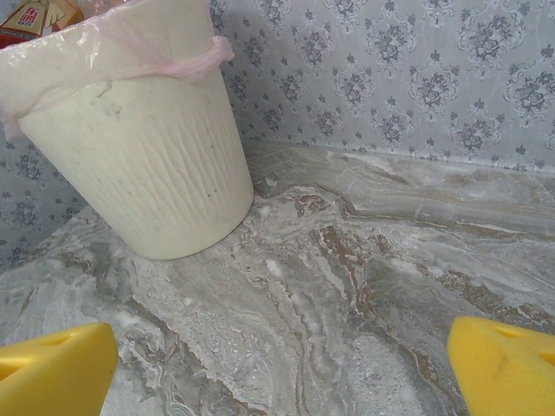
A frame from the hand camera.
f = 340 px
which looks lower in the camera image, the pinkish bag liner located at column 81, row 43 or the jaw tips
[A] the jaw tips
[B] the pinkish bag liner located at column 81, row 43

[A] the jaw tips

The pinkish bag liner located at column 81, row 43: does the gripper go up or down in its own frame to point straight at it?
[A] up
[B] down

[A] up

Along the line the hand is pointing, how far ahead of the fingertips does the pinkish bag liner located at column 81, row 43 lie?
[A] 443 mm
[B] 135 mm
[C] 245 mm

[C] 245 mm

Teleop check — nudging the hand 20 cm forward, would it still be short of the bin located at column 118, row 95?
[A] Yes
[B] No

[A] Yes

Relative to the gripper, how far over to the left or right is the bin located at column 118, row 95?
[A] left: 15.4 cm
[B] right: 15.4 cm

[A] left: 15.4 cm

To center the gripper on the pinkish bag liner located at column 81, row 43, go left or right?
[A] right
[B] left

[B] left

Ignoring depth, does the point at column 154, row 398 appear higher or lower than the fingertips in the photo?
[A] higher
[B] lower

[B] lower

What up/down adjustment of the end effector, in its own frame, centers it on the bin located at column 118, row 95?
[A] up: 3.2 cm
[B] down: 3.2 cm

[A] up: 3.2 cm

